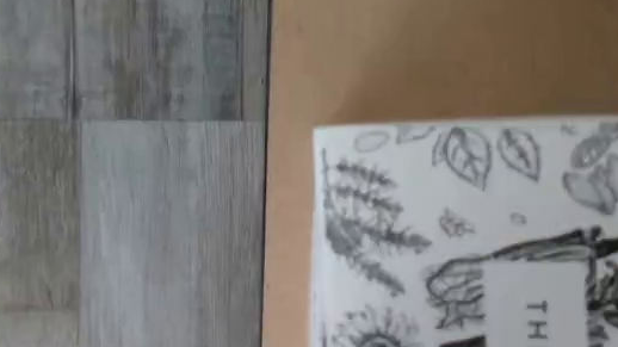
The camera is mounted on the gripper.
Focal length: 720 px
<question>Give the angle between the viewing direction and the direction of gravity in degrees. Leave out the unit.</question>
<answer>3</answer>
